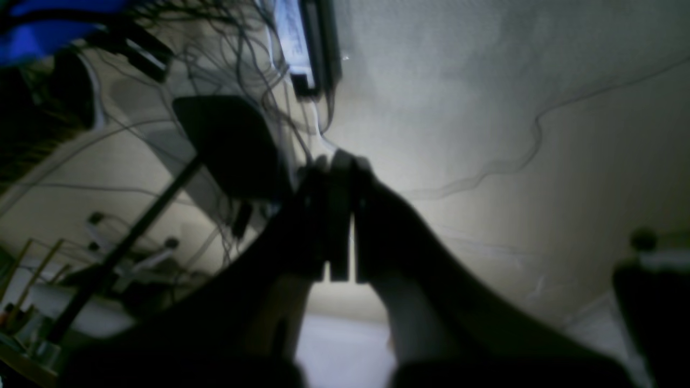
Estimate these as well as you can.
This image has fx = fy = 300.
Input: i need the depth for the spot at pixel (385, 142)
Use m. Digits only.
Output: 0.289
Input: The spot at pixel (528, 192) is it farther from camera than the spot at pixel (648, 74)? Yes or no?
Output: yes
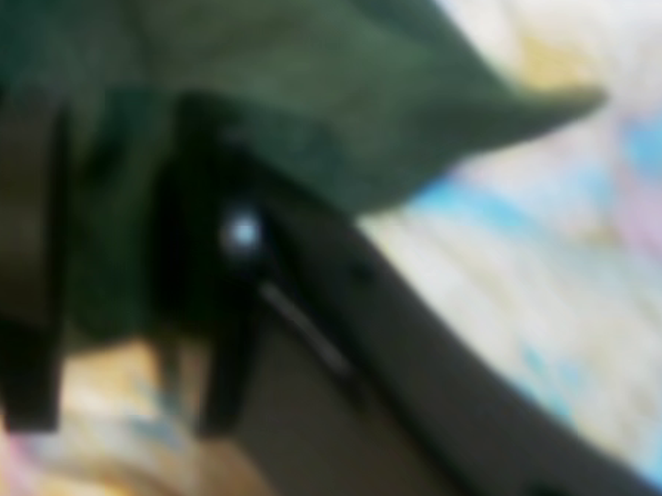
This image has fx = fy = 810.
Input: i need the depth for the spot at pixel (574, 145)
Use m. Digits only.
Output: 0.139
